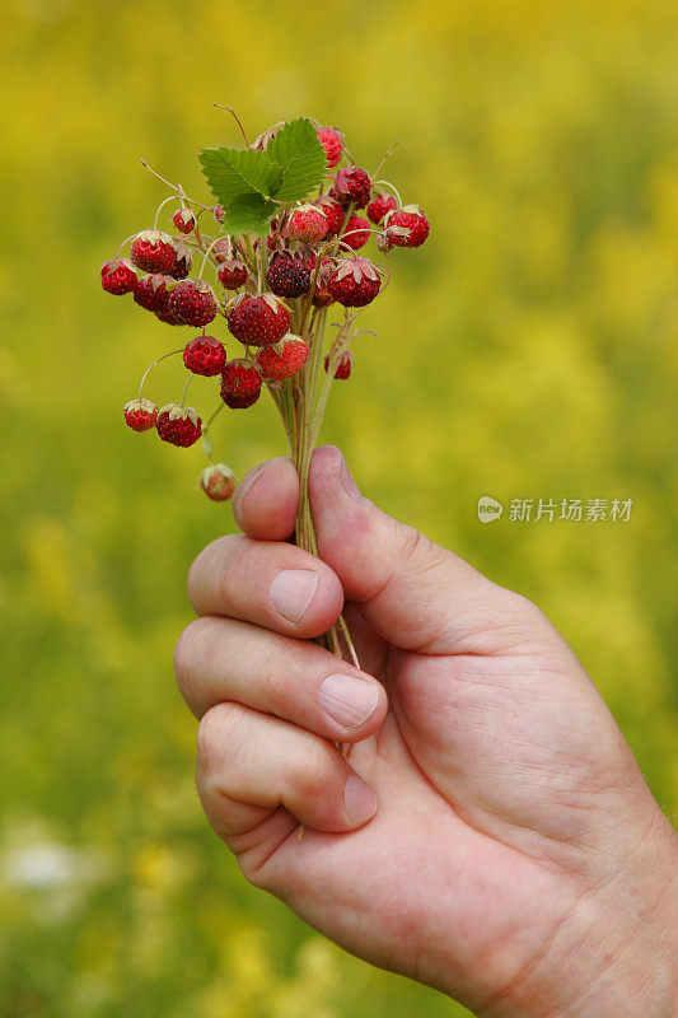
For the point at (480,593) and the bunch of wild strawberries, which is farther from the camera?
The point at (480,593).

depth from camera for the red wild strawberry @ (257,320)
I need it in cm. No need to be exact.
The depth is 34 centimeters.

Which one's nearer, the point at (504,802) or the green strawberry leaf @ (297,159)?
The closer one is the green strawberry leaf @ (297,159).

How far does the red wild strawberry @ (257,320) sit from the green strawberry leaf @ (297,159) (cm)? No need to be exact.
They're about 4 centimeters apart.

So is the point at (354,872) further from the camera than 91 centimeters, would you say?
no

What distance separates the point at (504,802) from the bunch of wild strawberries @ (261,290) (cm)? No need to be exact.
Looks like 18 centimeters.

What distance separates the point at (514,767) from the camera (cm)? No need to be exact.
It's about 43 centimeters away.

